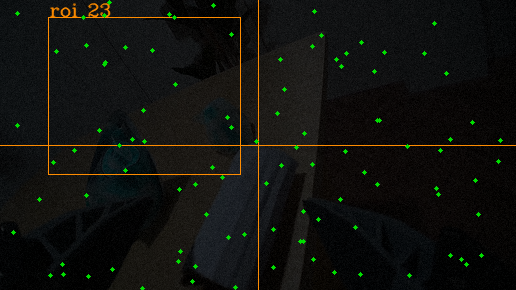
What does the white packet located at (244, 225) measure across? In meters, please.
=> roughly 0.041 metres
